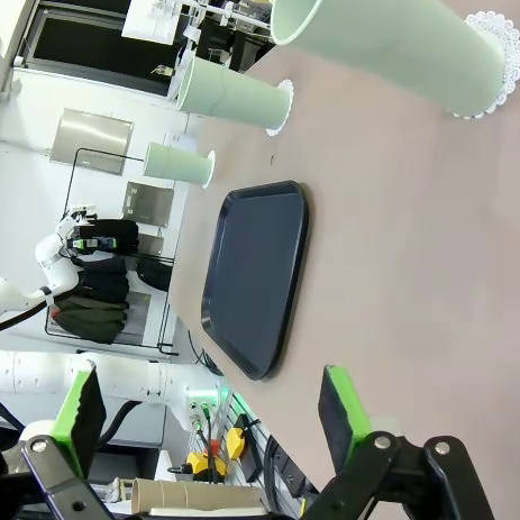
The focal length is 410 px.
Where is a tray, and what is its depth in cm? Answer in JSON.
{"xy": [255, 262], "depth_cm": 60.8}
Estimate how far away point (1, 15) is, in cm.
315.3
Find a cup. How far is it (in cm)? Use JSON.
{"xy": [165, 163], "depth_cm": 92.6}
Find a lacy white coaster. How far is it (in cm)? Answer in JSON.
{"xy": [286, 87], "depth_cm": 59.6}
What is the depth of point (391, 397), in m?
0.293
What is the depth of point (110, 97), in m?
4.135
